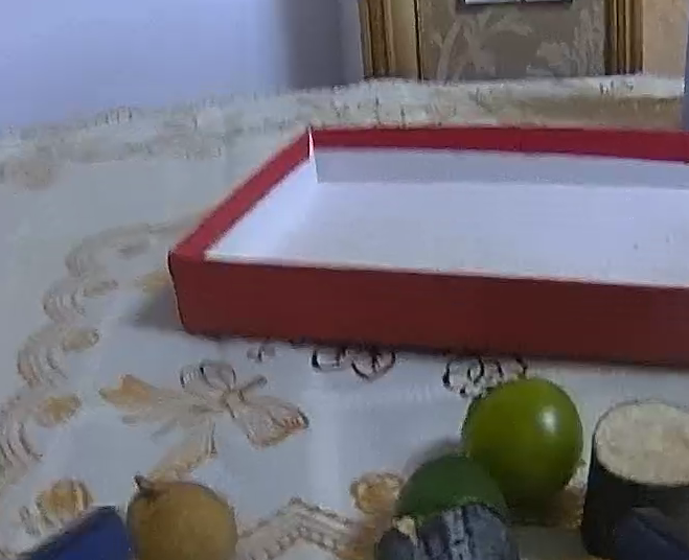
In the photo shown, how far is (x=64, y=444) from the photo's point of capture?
25.0 centimetres

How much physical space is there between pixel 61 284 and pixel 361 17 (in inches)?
25.62

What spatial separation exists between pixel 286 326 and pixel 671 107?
45.4 centimetres

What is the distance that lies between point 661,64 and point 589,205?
0.819 m

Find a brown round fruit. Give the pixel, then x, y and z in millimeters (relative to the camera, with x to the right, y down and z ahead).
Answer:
(181,531), at (-41, 61, 183)

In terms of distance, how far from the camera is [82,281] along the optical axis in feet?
1.218

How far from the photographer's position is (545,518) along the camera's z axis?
20.1 centimetres

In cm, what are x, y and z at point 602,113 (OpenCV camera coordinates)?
(20.2, -13.4, 58.4)

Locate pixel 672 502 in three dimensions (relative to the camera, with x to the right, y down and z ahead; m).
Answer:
(0.077, 0.051, 0.166)

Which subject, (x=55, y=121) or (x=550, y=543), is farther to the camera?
(x=55, y=121)

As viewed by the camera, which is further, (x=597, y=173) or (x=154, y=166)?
(x=154, y=166)

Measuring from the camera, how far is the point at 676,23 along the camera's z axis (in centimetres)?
106.4

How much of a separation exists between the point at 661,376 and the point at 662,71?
3.168 ft

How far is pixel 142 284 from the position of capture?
14.20 inches

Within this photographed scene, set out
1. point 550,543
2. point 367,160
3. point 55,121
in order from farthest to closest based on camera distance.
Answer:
point 55,121 → point 367,160 → point 550,543

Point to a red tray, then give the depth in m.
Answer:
(568, 320), 0.260 m

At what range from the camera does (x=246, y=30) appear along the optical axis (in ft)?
3.183

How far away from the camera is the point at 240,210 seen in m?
0.361

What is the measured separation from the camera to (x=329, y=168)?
456mm
